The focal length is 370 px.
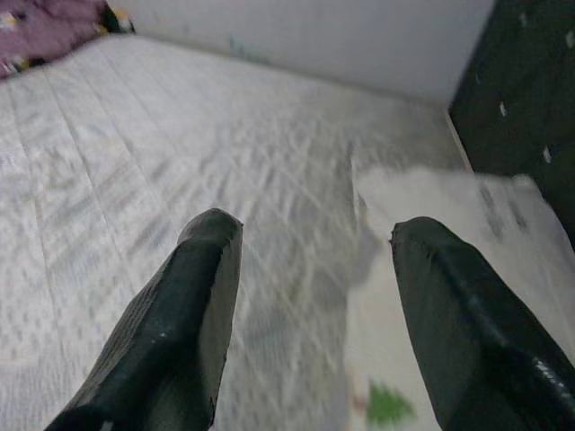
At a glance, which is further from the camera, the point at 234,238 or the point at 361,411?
the point at 361,411

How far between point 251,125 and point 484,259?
0.933 m

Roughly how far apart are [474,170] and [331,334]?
66.8 centimetres

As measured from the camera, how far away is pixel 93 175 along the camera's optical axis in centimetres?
70.1

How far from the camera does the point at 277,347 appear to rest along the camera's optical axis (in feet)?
1.588

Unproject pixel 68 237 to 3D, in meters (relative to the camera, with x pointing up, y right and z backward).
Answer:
(-0.040, -0.342, -0.571)

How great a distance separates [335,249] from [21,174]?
1.944ft

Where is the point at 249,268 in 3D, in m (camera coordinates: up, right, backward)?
(-0.089, -0.060, -0.582)

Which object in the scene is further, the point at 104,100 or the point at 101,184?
the point at 104,100

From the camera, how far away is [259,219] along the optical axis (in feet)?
2.222

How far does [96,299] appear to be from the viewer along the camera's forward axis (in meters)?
0.494

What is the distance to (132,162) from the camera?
75.2 centimetres

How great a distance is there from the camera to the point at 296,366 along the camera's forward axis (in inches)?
18.42

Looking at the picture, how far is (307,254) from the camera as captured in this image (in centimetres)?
62.8

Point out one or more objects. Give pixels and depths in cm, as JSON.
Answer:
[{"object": "pillow", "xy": [512, 229], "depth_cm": 48.7}]

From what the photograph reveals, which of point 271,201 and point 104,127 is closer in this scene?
point 271,201

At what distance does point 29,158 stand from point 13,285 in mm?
330

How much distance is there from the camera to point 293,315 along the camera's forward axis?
1.731 ft
